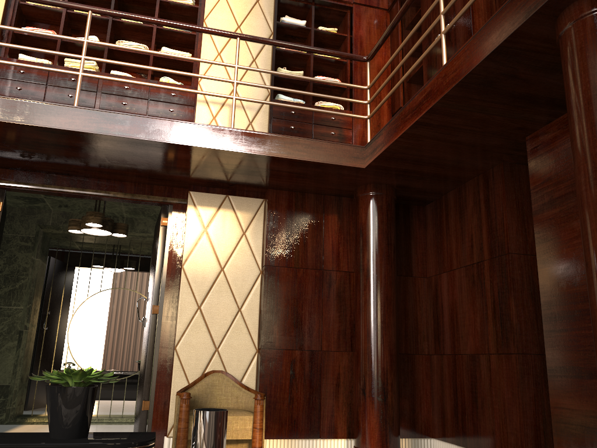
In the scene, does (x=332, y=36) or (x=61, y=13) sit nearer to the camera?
(x=61, y=13)

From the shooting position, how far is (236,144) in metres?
3.37

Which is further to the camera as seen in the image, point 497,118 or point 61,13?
point 61,13

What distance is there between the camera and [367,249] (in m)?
3.77

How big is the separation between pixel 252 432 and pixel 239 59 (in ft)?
9.60

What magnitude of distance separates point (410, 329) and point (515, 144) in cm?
167

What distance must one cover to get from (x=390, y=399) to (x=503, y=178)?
1.65 m

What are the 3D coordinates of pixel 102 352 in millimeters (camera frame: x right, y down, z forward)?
(-2010, 1311, 5298)

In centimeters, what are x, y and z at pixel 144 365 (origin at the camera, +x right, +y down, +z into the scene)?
(-116, 107, 390)

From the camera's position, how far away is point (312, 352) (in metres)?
3.82

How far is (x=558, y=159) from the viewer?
2.45m

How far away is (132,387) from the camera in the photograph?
17.4 ft

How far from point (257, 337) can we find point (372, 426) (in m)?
1.02

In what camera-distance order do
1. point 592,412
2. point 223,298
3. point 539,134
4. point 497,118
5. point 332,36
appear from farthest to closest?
point 332,36, point 223,298, point 497,118, point 539,134, point 592,412

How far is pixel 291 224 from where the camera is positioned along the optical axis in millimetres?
4023

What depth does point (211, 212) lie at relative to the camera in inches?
156

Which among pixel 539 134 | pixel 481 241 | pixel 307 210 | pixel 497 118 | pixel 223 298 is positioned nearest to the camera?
pixel 539 134

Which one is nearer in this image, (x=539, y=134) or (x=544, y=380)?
(x=539, y=134)

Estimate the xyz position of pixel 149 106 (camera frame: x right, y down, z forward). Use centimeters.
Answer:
(-119, -94, 412)

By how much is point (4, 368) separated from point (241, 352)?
2519 millimetres

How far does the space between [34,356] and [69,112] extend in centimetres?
307

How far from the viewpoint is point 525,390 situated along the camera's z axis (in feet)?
9.91

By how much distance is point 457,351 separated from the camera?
3.69m
